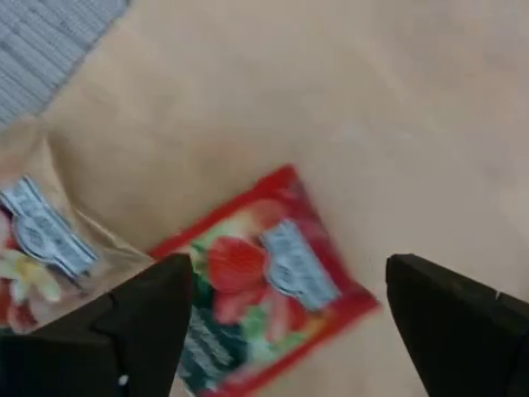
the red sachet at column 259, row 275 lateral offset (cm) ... left by 1.0
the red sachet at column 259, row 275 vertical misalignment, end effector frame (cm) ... down by 1.4
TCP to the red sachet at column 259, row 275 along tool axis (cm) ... 1.3
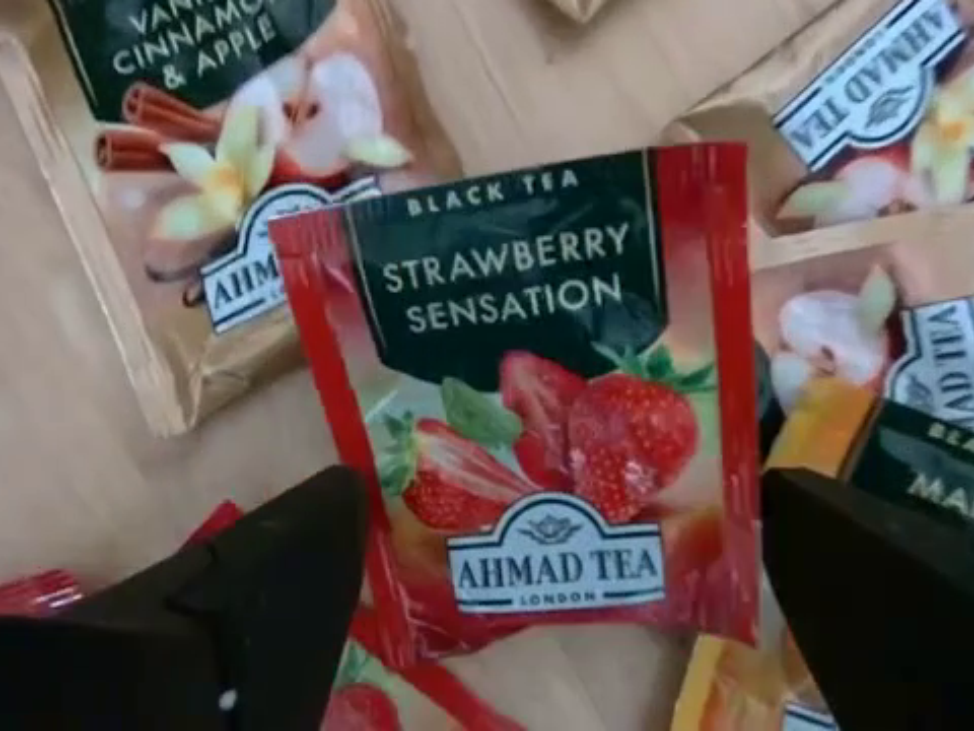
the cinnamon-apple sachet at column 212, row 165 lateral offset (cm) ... left by 5.7
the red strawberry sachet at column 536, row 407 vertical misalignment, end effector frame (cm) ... up by 1.9
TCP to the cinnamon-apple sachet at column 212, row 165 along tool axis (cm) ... 1.5
